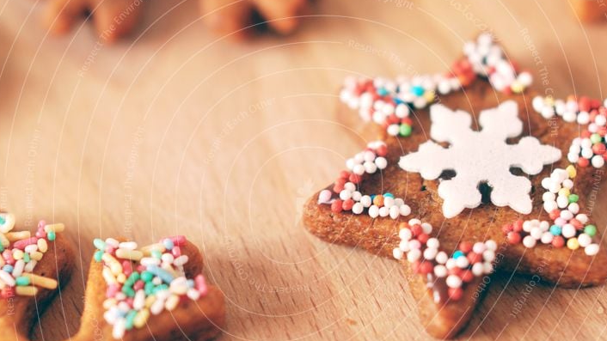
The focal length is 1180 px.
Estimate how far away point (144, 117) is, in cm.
23.9
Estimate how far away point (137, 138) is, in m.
0.237
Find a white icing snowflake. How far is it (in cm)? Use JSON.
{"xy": [480, 159], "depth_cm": 22.0}
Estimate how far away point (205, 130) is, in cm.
23.7
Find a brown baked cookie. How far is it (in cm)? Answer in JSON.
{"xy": [474, 181], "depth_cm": 21.7}
